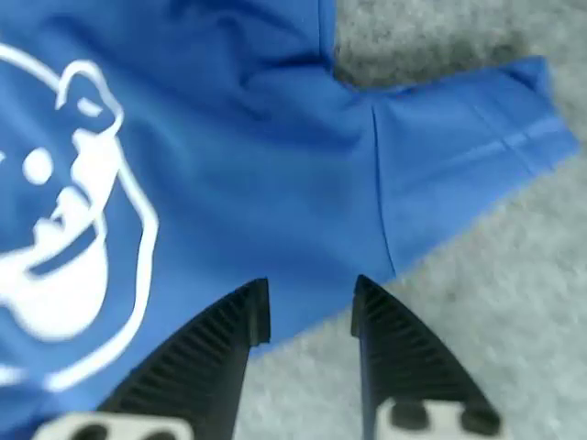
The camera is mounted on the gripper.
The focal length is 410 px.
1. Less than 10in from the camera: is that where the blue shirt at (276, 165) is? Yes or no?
Yes
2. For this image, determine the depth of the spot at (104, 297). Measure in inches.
The estimated depth of the spot at (104, 297) from the camera is 7.2in.
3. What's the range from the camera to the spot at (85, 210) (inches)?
Relative to the camera, the spot at (85, 210) sits at a depth of 6.8in.
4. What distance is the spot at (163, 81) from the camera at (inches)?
The distance between the lens and the spot at (163, 81) is 6.2in.
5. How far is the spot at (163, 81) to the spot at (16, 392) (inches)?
The segment joining the spot at (163, 81) and the spot at (16, 392) has a length of 6.8in.
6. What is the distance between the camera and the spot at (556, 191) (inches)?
The spot at (556, 191) sits 6.8in from the camera.
